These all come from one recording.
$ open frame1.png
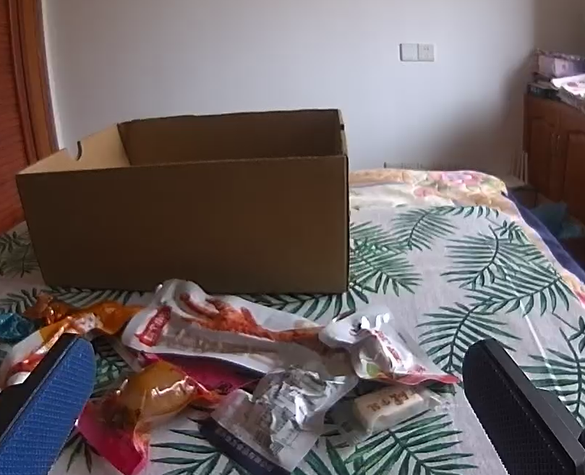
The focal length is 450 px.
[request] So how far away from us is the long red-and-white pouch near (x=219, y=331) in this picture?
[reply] Approximately 30.4 centimeters
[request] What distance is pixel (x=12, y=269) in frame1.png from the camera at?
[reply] Approximately 43.8 centimeters
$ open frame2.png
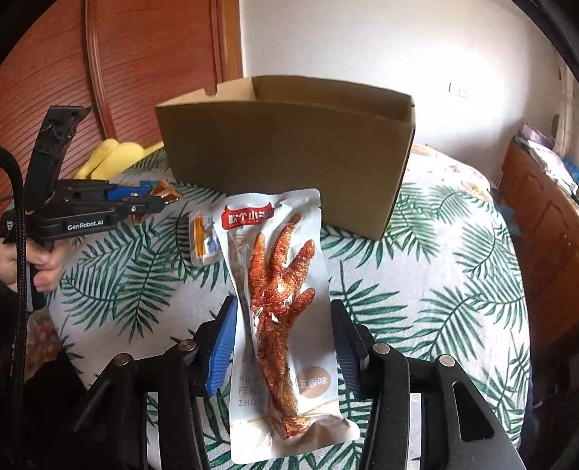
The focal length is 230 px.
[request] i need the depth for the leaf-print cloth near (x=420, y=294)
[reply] Approximately 17.4 centimeters
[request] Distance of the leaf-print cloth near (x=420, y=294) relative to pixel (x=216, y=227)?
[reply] Approximately 17.7 centimeters
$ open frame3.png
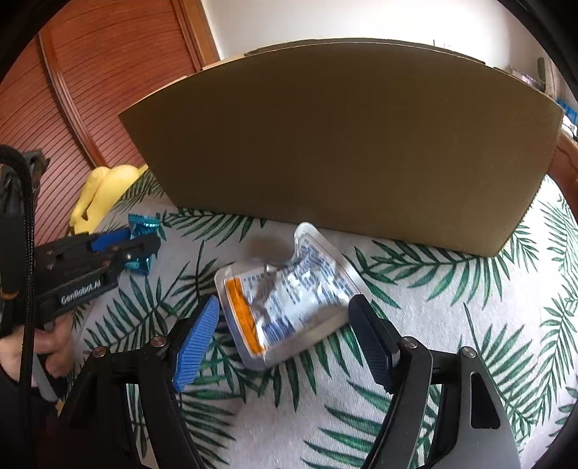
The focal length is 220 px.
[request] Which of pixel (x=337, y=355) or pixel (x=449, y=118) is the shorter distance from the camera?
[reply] Pixel (x=449, y=118)
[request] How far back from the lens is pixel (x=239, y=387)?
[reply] Approximately 10.2 centimeters
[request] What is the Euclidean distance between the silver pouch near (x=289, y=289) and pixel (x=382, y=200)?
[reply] Approximately 7.2 centimeters
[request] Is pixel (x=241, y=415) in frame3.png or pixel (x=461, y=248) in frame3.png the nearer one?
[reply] Pixel (x=241, y=415) in frame3.png
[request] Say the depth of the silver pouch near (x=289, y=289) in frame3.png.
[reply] Approximately 11.9 centimeters
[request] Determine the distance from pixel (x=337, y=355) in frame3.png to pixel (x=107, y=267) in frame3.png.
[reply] Approximately 15.2 centimeters
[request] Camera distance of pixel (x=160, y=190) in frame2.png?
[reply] Approximately 21.7 centimeters
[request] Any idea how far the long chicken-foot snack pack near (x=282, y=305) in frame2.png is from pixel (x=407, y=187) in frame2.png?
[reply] Approximately 27.2 centimeters
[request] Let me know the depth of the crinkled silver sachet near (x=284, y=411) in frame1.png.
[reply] Approximately 23.7 centimeters
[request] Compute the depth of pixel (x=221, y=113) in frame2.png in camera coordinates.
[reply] Approximately 19.6 centimeters
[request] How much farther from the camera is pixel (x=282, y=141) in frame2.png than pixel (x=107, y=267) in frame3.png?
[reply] 7.8 centimeters
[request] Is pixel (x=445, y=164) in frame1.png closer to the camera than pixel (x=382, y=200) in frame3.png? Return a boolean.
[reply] False
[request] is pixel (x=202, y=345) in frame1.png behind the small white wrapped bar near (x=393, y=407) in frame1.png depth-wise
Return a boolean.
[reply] True
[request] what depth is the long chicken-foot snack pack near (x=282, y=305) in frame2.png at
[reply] Approximately 11.7 centimeters
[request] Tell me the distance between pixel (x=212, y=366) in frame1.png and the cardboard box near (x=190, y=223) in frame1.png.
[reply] Approximately 12.2 centimeters
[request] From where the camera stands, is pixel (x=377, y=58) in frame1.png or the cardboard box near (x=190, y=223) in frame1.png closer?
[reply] The cardboard box near (x=190, y=223) in frame1.png
